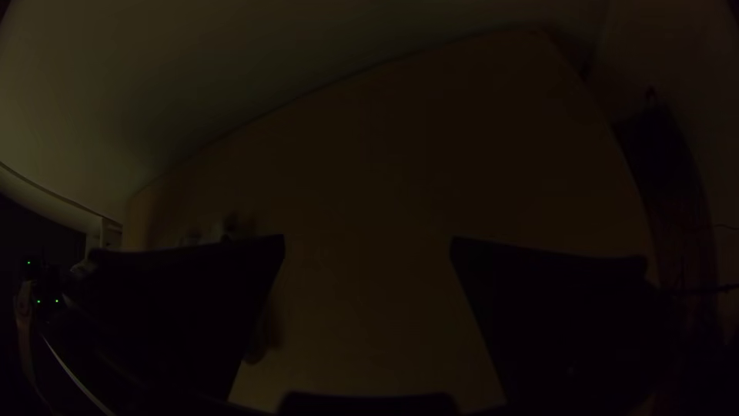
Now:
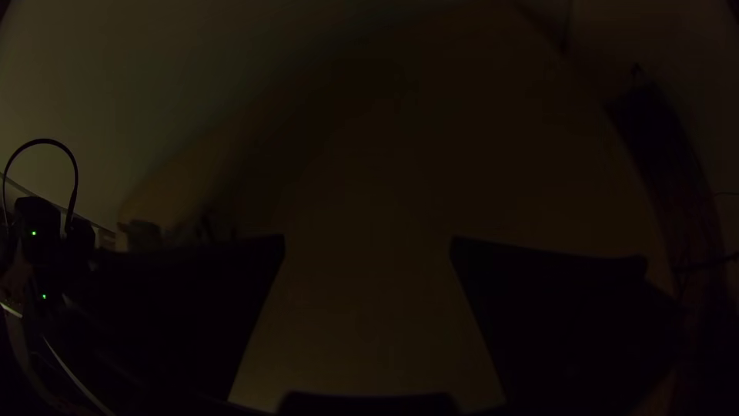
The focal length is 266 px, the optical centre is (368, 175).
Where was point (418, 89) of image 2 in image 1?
[455, 124]
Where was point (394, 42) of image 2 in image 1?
[430, 65]
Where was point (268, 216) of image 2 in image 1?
[295, 241]
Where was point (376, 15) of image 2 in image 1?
[411, 31]
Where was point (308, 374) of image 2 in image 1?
[333, 392]
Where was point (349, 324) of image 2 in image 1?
[377, 352]
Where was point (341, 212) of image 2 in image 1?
[373, 247]
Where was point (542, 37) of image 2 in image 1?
[578, 76]
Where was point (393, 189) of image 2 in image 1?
[427, 229]
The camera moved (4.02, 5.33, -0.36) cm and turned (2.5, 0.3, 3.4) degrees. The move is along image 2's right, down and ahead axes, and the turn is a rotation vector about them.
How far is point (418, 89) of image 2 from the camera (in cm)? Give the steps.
Match in image 1: (455, 124)
Lens distortion: small
Corrected for the turn = (455, 124) rotated by (-2.5, -0.3, -3.4) degrees = (450, 131)
Shift in y = 131 - 89 = 42 px
Pixels from centre = 131 - 175 = -44 px
Depth = (focal length * move down - pixels from centre * move ahead) / shift = (266 * 5.33 - (-44) * (-0.36)) / 42 = (1417.78 - 15.84) / 42 = 1401.94 / 42 = 33.4 cm
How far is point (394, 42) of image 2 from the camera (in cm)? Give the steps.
Match in image 1: (430, 65)
Lens distortion: too large to triangulate
Estimated depth ≈ 37.6 cm
